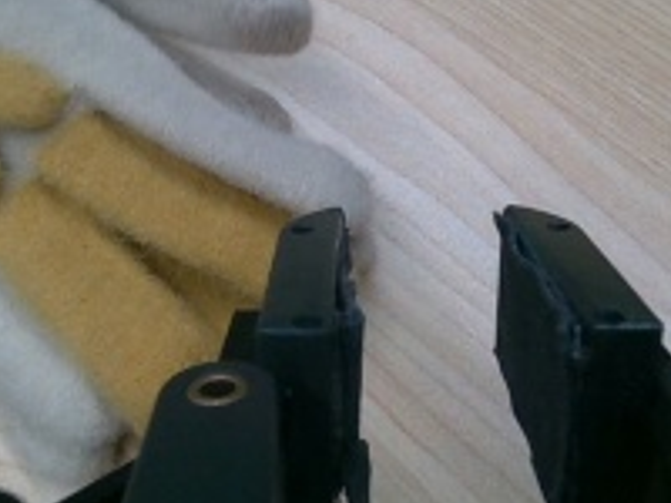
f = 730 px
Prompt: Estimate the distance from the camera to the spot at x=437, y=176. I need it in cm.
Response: The camera is 17.7 centimetres from the spot at x=437, y=176.

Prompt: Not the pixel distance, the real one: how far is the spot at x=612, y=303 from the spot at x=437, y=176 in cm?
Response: approx 10.5 centimetres

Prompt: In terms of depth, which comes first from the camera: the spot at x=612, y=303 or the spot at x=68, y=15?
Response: Closer: the spot at x=612, y=303

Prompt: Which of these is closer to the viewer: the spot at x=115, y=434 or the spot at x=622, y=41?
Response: The spot at x=115, y=434, it seems.

